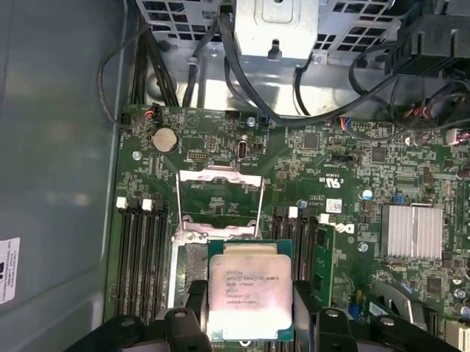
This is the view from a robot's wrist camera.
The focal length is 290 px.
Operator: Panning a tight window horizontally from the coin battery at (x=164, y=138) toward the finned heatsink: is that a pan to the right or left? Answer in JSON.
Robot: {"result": "right"}
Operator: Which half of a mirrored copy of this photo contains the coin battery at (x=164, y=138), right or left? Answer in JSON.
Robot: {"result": "right"}
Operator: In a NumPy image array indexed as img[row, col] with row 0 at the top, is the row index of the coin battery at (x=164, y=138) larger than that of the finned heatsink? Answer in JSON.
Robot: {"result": "no"}
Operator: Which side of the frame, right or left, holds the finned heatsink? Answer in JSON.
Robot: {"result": "right"}
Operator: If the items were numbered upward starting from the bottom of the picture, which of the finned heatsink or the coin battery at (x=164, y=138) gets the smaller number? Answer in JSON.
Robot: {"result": "the finned heatsink"}
